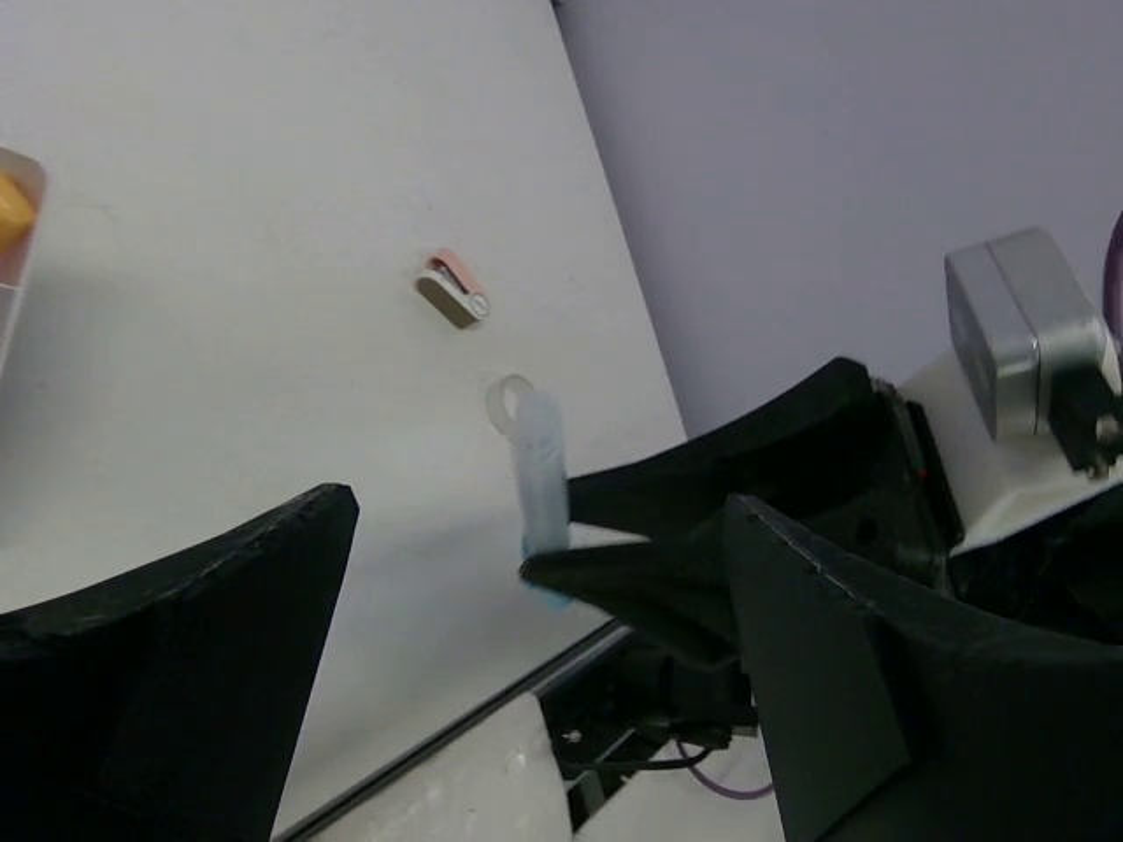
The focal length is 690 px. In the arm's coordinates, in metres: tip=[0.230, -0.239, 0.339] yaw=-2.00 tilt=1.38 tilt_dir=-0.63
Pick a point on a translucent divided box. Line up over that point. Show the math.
Translucent divided box: at (25, 171)
Spot straight below the gripper: (100, 628)
Gap right in the image ≈ -0.098 m
Gap up in the image ≈ 0.154 m
Image right, in the arm's axes = (cos(yaw), sin(yaw)) = (cos(-2.00), sin(-2.00)) = (-0.416, -0.909)
Image up, in the arm's axes = (-sin(yaw), cos(yaw)) = (0.909, -0.416)
Move = gap right × image right + gap up × image up = -0.098 × (-0.416, -0.909) + 0.154 × (0.909, -0.416) = (0.181, 0.025) m
New position = tip + move = (0.230, -0.239) + (0.181, 0.025) = (0.411, -0.214) m
Distance to move = √(0.181² + 0.025²) = 0.183 m
Lined up already (within 0.02 m)? 0.183 ≥ 0.02, so no
